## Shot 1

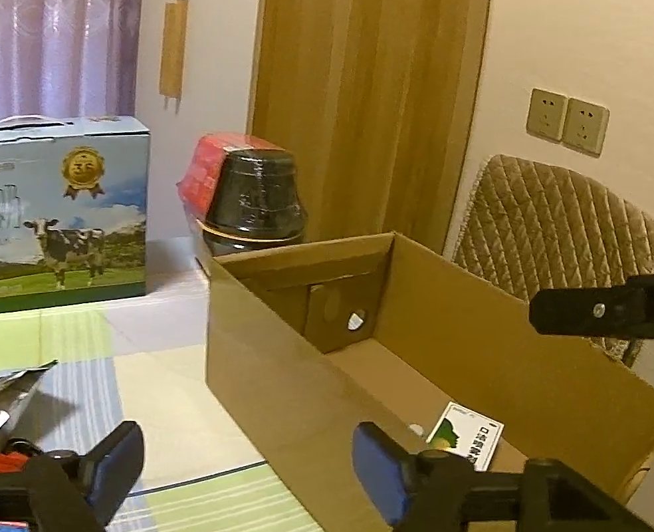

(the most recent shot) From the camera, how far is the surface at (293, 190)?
22.6 inches.
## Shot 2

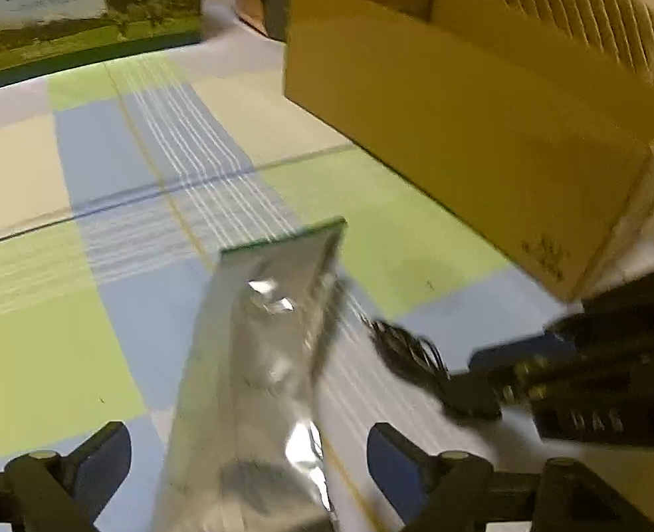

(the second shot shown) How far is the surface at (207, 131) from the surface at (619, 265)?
14.9 inches.
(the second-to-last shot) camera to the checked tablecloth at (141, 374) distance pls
17.1 inches.
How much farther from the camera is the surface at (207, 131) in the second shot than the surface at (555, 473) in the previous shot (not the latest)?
13.0 inches.
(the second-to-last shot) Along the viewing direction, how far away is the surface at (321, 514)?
12.3 inches.
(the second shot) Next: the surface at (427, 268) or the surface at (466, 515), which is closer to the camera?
The surface at (466, 515).
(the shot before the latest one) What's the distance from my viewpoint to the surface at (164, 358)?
18.3 inches.
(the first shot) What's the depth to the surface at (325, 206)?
34.3 inches.
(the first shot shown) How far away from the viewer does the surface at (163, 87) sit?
39.8 inches.
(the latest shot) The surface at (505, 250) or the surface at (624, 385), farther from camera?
The surface at (505, 250).
